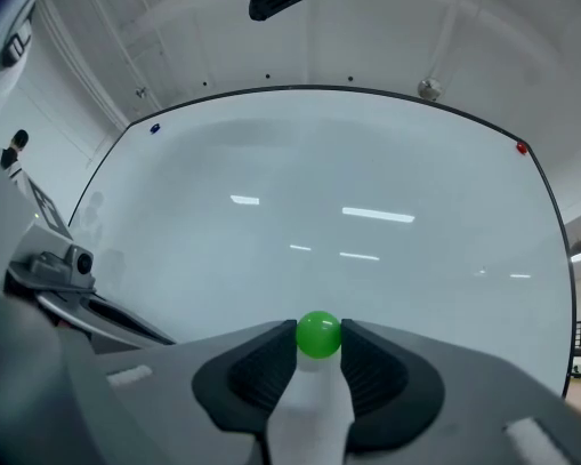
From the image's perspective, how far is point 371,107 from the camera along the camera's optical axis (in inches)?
8.74

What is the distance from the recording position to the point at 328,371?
0.113 meters

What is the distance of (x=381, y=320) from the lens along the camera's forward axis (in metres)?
0.119

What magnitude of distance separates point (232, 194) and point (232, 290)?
0.350 feet

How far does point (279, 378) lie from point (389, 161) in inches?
9.00

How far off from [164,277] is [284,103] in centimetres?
31.0

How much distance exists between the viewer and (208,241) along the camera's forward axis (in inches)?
7.11

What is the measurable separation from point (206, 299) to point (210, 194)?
12.1cm

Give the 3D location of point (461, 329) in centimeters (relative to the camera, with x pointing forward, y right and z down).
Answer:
(9.6, 14.8, 8.9)

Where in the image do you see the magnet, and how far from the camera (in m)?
(319, 335), 0.103 m

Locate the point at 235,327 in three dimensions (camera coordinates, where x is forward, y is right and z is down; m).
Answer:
(0.142, -0.050, 0.083)

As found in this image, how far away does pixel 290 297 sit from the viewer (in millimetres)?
143

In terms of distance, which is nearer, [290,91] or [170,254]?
[170,254]

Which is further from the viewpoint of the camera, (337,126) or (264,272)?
(337,126)

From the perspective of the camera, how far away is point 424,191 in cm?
15.3

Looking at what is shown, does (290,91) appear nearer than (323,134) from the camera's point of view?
No

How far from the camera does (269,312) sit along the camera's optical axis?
0.141 metres

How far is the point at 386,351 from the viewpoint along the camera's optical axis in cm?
5.5
